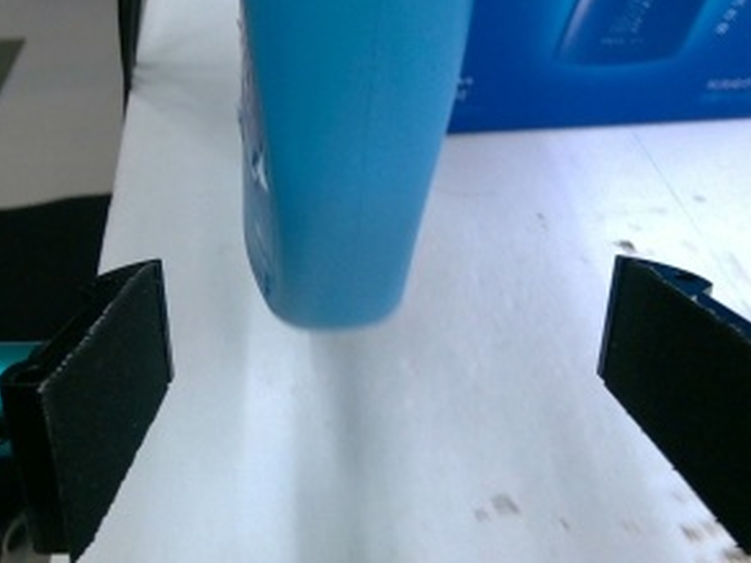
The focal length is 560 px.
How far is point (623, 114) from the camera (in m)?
0.318
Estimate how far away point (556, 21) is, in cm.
26.8
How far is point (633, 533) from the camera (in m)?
0.197
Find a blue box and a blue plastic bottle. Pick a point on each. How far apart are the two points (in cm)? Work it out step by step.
Blue box: at (631, 34), depth: about 27.7 cm
Blue plastic bottle: at (356, 8), depth: about 9.1 cm
Difference in the image plane: about 16.3 cm
Depth difference = 27.7 - 9.1 = 18.6 cm
Total distance = sqrt(difference in the image plane^2 + depth difference^2) = sqrt(16.3^2 + 18.6^2) = 24.7 cm
